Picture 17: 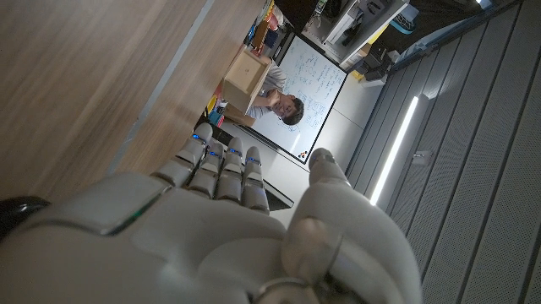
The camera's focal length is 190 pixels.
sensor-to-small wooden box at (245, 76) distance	0.61 m
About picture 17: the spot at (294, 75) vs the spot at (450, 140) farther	the spot at (294, 75)
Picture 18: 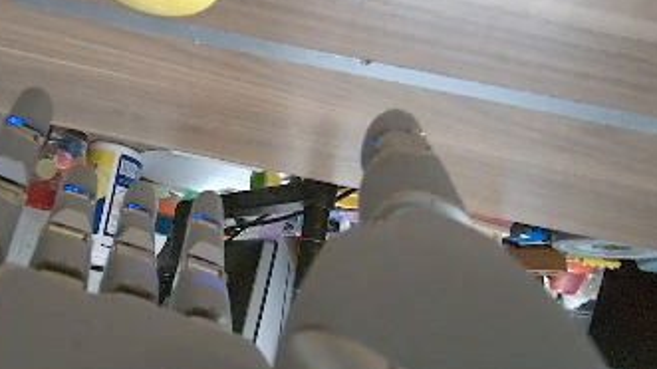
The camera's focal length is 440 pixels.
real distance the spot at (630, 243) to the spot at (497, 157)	0.30 m
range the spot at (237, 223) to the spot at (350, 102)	0.38 m
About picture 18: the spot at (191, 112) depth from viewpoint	0.40 m
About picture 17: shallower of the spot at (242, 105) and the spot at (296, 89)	the spot at (242, 105)
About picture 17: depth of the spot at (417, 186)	1.53 m
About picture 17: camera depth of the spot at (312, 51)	2.12 m
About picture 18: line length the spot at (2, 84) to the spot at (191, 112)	0.20 m
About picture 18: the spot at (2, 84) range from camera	0.38 m
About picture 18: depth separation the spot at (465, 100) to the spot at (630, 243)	0.30 m
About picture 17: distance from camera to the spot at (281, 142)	2.05 m
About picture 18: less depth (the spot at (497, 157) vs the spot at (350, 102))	the spot at (350, 102)
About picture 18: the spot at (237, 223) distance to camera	0.69 m
